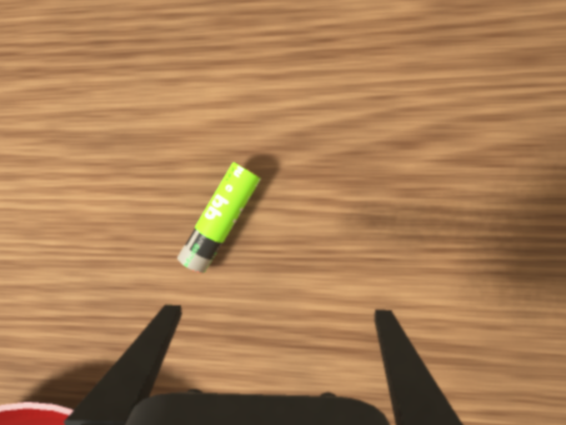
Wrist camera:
Which is nearer to the camera, would you say: the spot at (53, 320) or the spot at (480, 120)? Reply in plain English.
Of the spot at (53, 320) and the spot at (480, 120), the one in front from the camera's view is the spot at (480, 120).
camera to the battery at (218, 218) distance pls
Report lengths in centimeters. Reply in plain English.
The distance from the camera to the battery at (218, 218) is 24.4 cm.
how far away is the spot at (367, 283) from the camera in this shot
Report lengths in centimeters. Reply in plain English.
Measured from the camera, the spot at (367, 283) is 24.7 cm away.
How far is the spot at (89, 139) from me, looking through this camera in centimeters? Reply in plain English.
The spot at (89, 139) has a depth from the camera of 27.8 cm.
Who is nearer to the camera, the spot at (26, 406) or the spot at (78, 204)? Reply in plain English.
Between the spot at (26, 406) and the spot at (78, 204), the one that comes first in depth is the spot at (26, 406).
How long would a straight line from the spot at (89, 139) to the battery at (218, 218) be in centimeters? Reply in plain English.
As the crow flies, the spot at (89, 139) to the battery at (218, 218) is 10.5 cm.
How far does the camera sit from the spot at (385, 86) in centimeters? Reply in plain English.
Looking through the camera, the spot at (385, 86) is about 24.7 cm away.
